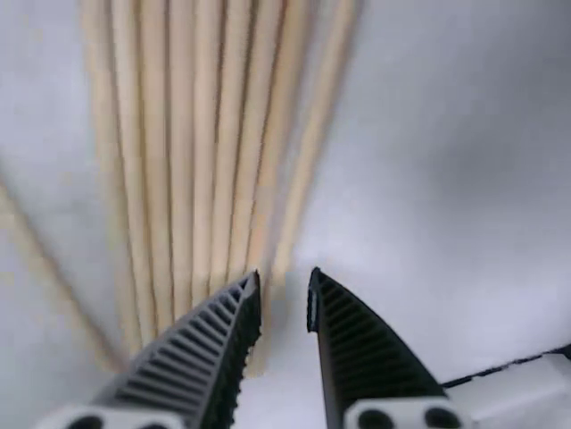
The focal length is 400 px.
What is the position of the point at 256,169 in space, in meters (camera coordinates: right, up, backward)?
(-0.006, 0.012, -0.117)

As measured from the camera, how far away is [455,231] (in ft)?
0.45

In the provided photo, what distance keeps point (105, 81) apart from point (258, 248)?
6.6cm

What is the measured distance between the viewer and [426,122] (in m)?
0.12

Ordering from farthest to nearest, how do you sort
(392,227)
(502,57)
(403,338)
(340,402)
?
(403,338) → (392,227) → (502,57) → (340,402)

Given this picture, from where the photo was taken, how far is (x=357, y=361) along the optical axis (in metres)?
0.09

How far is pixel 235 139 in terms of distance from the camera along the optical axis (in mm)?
111

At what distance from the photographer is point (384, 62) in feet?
0.34

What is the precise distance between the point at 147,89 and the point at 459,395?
17.1cm

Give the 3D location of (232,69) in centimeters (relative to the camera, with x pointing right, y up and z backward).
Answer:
(-1.1, 3.5, -10.1)

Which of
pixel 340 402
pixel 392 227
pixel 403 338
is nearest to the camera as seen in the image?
pixel 340 402

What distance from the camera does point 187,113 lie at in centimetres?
10.7

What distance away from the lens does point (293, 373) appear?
0.17 meters

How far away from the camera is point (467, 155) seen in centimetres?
12.2

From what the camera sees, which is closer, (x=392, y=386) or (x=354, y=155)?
(x=392, y=386)

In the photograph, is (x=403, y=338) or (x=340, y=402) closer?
(x=340, y=402)

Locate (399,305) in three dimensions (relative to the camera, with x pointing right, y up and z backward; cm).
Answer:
(4.7, -3.6, -15.4)

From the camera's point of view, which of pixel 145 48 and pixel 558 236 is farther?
pixel 558 236

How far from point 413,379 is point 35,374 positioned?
149mm

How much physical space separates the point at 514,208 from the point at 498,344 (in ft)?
0.23

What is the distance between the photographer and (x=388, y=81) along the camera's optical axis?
10.7cm

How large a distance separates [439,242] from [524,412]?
3.53 inches
